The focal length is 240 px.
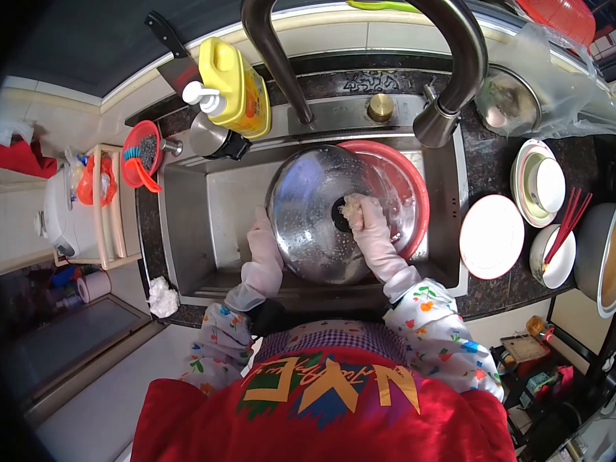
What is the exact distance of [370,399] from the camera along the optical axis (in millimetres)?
175

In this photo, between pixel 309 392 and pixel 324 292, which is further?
pixel 324 292

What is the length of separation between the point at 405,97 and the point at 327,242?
34.9 centimetres

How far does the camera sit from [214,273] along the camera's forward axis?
739mm

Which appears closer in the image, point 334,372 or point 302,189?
point 334,372

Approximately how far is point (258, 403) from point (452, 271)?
48.5cm

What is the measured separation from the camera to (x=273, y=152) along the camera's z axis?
631 millimetres

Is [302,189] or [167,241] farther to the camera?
[167,241]

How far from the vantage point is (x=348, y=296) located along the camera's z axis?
1.621 ft

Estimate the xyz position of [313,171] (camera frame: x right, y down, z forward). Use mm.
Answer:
(9, -116, 455)

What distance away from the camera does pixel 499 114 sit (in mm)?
305

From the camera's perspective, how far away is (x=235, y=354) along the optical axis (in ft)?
1.151

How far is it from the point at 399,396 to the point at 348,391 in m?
0.051

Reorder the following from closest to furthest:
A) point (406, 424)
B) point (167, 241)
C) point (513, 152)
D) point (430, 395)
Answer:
point (406, 424) < point (430, 395) < point (513, 152) < point (167, 241)

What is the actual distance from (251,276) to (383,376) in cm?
27.1

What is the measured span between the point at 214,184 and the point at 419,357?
2.372 ft

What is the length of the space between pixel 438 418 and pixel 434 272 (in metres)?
0.479

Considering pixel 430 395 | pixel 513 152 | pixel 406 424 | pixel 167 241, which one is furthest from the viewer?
pixel 167 241

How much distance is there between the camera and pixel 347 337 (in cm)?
35.1

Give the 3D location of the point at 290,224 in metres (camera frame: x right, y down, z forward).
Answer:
(-0.033, -0.012, 0.437)

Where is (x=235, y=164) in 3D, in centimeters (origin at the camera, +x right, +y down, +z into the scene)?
(-22.6, -20.2, 68.7)

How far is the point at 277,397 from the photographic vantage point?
178 mm

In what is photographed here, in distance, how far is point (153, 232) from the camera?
558 millimetres
